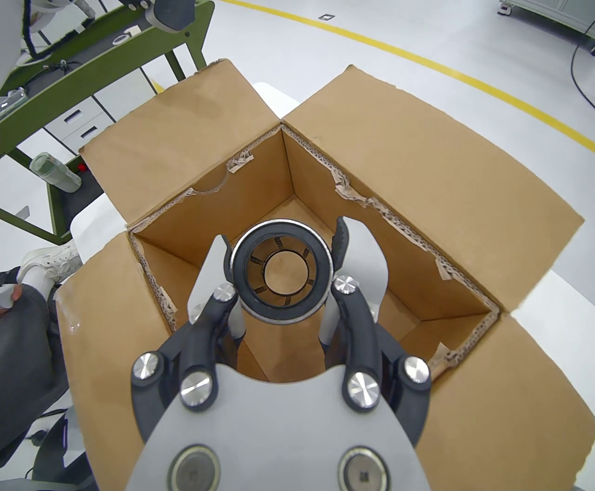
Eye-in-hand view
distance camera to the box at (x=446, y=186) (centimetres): 19.8
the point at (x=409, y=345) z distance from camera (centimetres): 25.4
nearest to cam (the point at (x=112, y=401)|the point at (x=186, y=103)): point at (x=112, y=401)
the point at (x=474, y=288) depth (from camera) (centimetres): 17.3
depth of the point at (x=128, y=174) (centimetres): 25.4
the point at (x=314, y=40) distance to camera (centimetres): 179.5
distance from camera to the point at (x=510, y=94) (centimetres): 124.0
